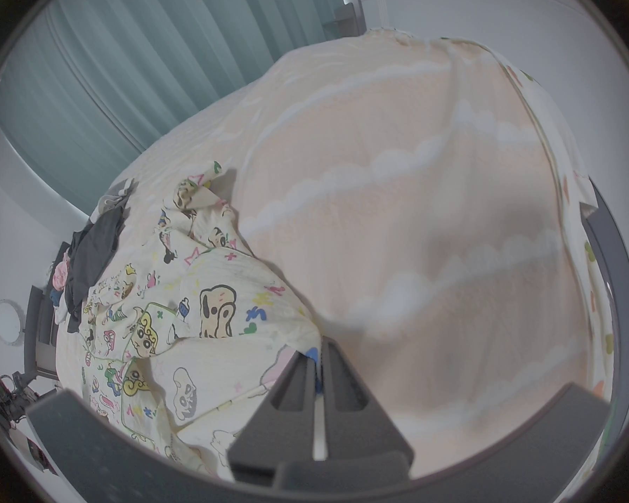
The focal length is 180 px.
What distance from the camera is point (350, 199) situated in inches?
3.92

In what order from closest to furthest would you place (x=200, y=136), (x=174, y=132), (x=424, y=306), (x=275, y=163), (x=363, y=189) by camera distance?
(x=424, y=306) → (x=363, y=189) → (x=275, y=163) → (x=200, y=136) → (x=174, y=132)

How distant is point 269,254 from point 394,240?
0.077 metres

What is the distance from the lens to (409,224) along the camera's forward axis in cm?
8.5

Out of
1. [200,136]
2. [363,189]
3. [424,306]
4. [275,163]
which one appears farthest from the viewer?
[200,136]

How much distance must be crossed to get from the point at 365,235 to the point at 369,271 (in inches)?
0.74

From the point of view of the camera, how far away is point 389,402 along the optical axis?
71 mm

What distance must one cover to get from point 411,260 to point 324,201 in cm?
5.8

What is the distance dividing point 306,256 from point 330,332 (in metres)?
0.045

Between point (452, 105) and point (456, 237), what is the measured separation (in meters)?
0.085

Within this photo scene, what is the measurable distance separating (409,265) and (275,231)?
0.083m

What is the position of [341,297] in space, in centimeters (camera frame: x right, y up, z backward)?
(1.4, -2.5, -9.5)

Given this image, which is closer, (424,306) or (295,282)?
(424,306)

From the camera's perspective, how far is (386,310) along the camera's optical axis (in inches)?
3.27

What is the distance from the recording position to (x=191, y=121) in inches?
25.27

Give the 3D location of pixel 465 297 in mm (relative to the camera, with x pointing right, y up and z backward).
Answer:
(74, -23, -72)

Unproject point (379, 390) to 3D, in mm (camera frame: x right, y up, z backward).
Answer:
(32, -70, -75)

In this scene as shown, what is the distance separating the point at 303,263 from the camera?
10.7 centimetres

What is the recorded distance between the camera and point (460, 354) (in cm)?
6.8

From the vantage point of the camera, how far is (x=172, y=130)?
29.85 inches

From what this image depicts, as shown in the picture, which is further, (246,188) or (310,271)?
(246,188)

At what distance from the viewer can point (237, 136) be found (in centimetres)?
24.2

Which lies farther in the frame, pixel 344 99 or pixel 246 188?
pixel 246 188
